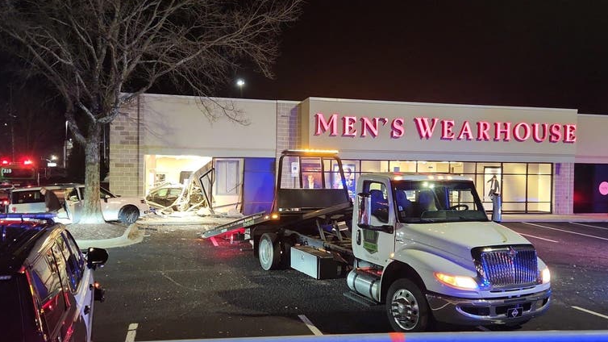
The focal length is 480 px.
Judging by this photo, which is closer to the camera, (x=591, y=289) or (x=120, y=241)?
(x=591, y=289)

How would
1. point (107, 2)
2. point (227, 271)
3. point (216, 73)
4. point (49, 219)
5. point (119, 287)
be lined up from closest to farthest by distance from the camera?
point (49, 219) < point (119, 287) < point (227, 271) < point (107, 2) < point (216, 73)

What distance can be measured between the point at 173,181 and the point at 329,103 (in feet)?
29.6

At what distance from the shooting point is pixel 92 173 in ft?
53.5

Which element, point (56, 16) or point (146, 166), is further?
point (146, 166)

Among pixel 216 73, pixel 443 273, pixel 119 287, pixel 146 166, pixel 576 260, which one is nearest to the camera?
pixel 443 273

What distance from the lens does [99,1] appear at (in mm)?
14851

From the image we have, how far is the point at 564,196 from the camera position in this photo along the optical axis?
2533cm

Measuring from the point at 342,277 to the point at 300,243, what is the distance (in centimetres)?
132

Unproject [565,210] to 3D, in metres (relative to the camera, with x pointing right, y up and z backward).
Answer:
(13.70, -2.06, -25.40)

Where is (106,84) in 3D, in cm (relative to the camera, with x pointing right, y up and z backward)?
(-730, 319, -1754)

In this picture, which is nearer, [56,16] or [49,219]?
[49,219]

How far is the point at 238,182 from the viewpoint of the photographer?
904 inches

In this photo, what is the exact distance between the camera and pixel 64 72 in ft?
59.1

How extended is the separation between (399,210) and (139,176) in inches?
662

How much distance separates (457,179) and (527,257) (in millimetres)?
1718

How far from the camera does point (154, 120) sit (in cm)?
2167

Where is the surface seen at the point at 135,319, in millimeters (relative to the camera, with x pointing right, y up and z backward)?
(-2447, -2143, -6846)

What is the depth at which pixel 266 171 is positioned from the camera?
2304 centimetres

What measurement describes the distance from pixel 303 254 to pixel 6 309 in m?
6.81

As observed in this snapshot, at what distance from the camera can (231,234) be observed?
12.2m

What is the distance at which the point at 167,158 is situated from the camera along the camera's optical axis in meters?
25.8

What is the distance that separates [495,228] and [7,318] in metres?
5.90
